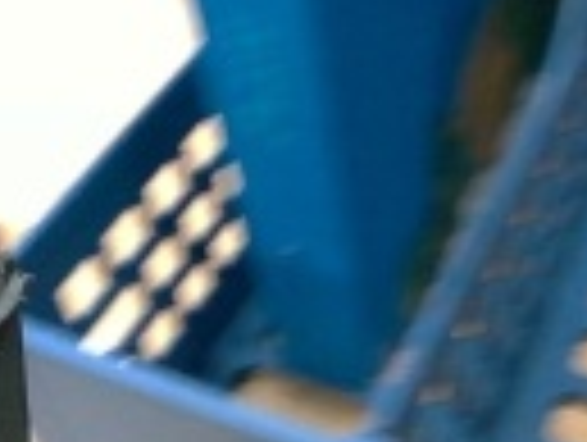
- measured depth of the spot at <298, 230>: 233 millimetres
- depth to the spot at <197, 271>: 269 millimetres
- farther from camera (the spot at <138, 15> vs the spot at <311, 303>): the spot at <138, 15>
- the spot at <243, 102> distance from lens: 210 millimetres
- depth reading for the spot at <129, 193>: 228 millimetres
